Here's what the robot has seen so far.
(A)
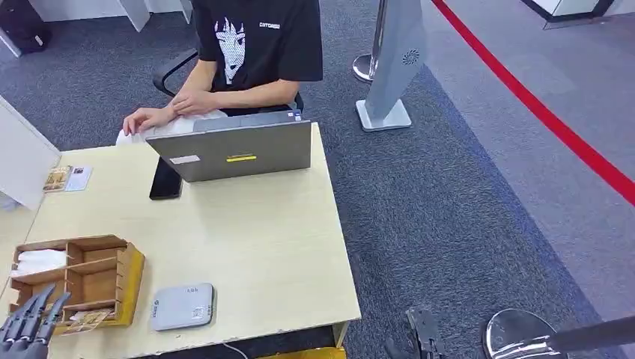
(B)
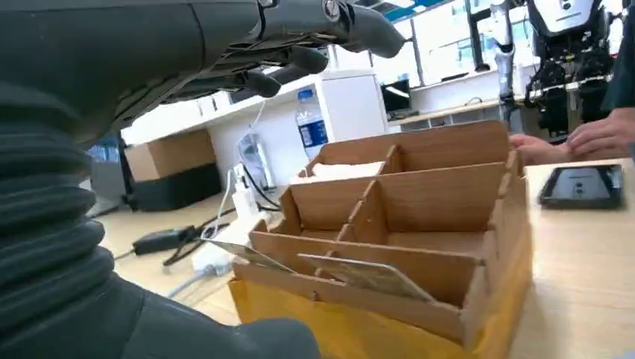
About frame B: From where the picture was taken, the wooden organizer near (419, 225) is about 11.2 inches away.
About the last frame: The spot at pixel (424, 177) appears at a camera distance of 10.4 inches.
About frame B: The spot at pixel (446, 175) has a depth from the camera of 10.0 inches.
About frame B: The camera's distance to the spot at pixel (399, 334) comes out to 7.1 inches.
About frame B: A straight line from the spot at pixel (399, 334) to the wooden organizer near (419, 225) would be 4.8 inches long.
